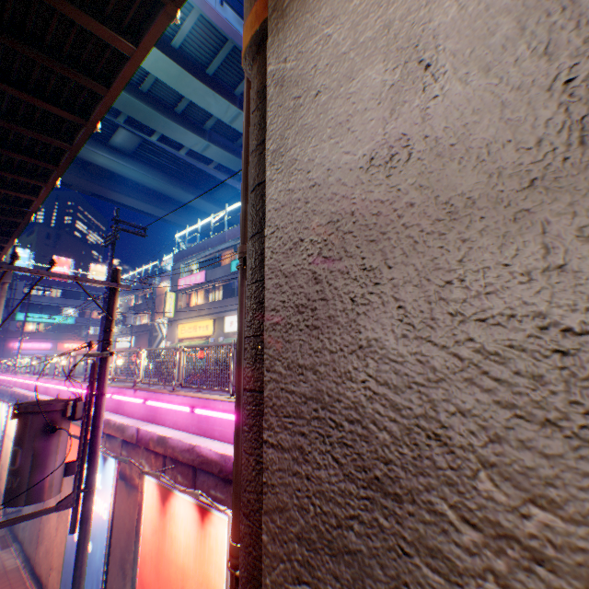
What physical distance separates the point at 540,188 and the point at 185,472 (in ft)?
23.9

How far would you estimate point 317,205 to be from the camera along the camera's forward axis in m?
1.43

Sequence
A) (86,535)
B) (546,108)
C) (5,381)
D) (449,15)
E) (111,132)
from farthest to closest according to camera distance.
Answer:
(111,132)
(5,381)
(86,535)
(449,15)
(546,108)

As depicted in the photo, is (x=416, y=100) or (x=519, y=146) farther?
(x=416, y=100)

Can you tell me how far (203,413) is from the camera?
20.7ft

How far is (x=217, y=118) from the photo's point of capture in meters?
27.9

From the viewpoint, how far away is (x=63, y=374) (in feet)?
159

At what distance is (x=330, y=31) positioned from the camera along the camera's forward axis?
157cm

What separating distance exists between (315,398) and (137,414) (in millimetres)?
9245

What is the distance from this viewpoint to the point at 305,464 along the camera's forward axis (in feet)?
4.10

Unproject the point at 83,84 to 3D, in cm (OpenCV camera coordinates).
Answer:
(-580, -577, 809)

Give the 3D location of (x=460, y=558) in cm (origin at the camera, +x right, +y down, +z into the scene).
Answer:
(49, 77, 86)

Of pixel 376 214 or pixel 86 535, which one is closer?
pixel 376 214

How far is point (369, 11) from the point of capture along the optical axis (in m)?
1.42

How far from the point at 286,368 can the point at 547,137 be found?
1257mm

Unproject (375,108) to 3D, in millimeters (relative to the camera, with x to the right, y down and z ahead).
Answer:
(358, -828, 1309)

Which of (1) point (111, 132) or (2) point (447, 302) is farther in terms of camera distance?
(1) point (111, 132)

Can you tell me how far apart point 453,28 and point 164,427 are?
27.6ft

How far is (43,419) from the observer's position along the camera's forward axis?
5199 mm

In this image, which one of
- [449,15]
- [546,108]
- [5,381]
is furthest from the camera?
[5,381]

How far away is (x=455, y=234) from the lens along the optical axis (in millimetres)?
1014

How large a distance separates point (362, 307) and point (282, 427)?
67 centimetres

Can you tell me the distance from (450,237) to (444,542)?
96cm
